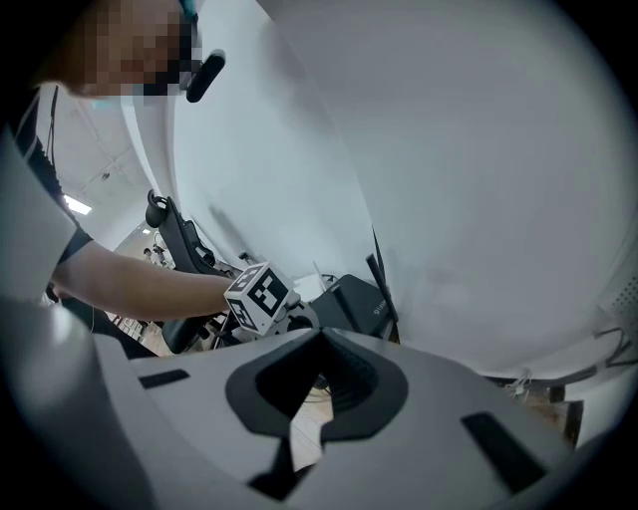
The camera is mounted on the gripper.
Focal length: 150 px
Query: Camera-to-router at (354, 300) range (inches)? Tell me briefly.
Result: That's 13.5 in.
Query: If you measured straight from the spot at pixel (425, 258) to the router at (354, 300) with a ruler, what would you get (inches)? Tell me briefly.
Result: Roughly 8.3 in.
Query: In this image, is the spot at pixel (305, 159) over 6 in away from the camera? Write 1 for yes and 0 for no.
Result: 1
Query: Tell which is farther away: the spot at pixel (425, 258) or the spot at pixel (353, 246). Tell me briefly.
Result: Farther: the spot at pixel (353, 246)
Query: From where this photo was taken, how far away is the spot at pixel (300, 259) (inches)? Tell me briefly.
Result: It's about 25.9 in away.
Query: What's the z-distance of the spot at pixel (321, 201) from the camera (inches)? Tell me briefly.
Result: Around 14.6 in.
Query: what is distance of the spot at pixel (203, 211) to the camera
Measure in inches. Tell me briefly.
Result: Somewhere near 44.0 in.
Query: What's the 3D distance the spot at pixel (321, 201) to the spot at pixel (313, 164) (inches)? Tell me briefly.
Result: Roughly 3.7 in.
